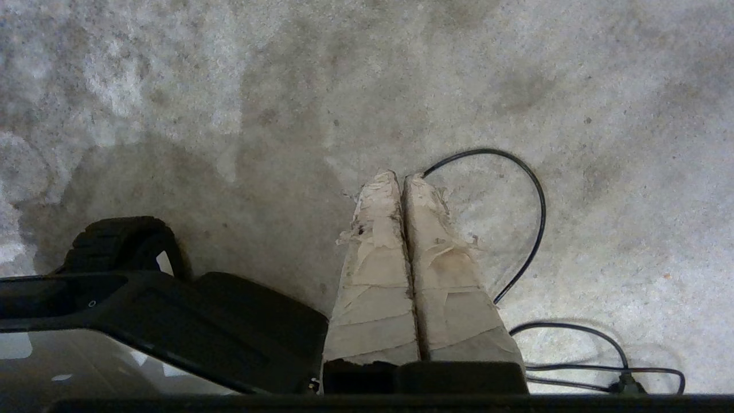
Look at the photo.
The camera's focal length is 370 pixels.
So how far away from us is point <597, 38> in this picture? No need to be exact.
16 inches
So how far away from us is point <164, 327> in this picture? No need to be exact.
11 inches
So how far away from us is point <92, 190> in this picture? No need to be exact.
19 inches
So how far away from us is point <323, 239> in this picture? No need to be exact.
20 inches
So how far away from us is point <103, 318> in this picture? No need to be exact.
10 inches
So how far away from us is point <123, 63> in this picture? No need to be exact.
17 inches
